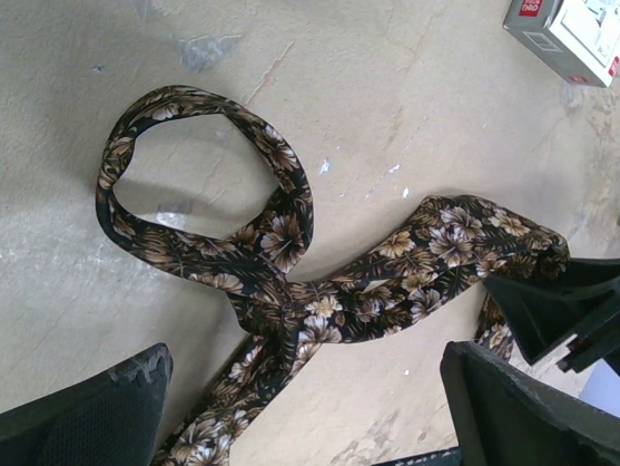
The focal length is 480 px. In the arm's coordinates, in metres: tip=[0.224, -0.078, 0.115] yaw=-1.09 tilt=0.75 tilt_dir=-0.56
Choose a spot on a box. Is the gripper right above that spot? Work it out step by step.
Box: at (574, 32)
Going straight down, the gripper lands at: (204, 263)
Error right in the image ≈ 0.251 m
Error up in the image ≈ 0.089 m
Image right, in the arm's axes = (cos(yaw), sin(yaw)) = (cos(-1.09), sin(-1.09)) = (0.462, -0.887)
Image up, in the arm's axes = (-sin(yaw), cos(yaw)) = (0.887, 0.462)
Move = error right · image right + error up · image up = 0.251 · (0.462, -0.887) + 0.089 · (0.887, 0.462) = (0.195, -0.182) m
Goal = tip + move = (0.224, -0.078) + (0.195, -0.182) = (0.419, -0.260) m
Length of the move = √(0.195² + (-0.182)²) = 0.267 m
Lined up (within 0.02 m)? 0.267 ≥ 0.02, so no
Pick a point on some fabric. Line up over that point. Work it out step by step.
Fabric: at (463, 239)
Going straight down, the gripper lands at: (204, 263)
Error right in the image ≈ 0.169 m
Error up in the image ≈ -0.031 m, after correcting for the viewing angle (in raw pixels, the point is above the landing spot)
Image right, in the arm's axes = (cos(yaw), sin(yaw)) = (cos(-1.09), sin(-1.09)) = (0.462, -0.887)
Image up, in the arm's axes = (-sin(yaw), cos(yaw)) = (0.887, 0.462)
Move = error right · image right + error up · image up = 0.169 · (0.462, -0.887) + (-0.031) · (0.887, 0.462) = (0.051, -0.164) m
Goal = tip + move = (0.224, -0.078) + (0.051, -0.164) = (0.275, -0.242) m
Length of the move = √(0.051² + (-0.164)²) = 0.172 m
Lined up before moving (within 0.02 m)? 0.172 ≥ 0.02, so no
